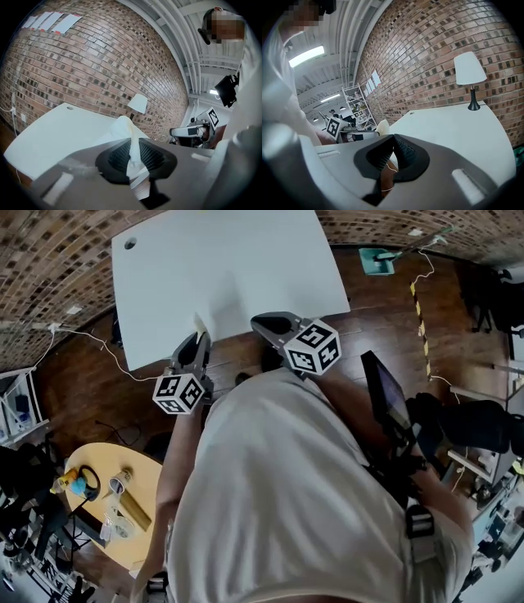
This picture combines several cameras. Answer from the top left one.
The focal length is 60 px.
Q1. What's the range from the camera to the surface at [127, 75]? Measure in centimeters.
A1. Roughly 66.0 centimeters.

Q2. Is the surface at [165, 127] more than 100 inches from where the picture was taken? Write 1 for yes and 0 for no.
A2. 0

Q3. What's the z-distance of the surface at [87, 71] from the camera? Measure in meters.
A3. 0.448 meters or so.

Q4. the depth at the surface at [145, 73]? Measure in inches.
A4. I'd estimate 30.4 inches.

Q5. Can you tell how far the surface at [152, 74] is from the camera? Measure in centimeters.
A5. 84.6 centimeters, roughly.

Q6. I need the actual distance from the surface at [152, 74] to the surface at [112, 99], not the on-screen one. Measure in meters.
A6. Roughly 0.686 meters.

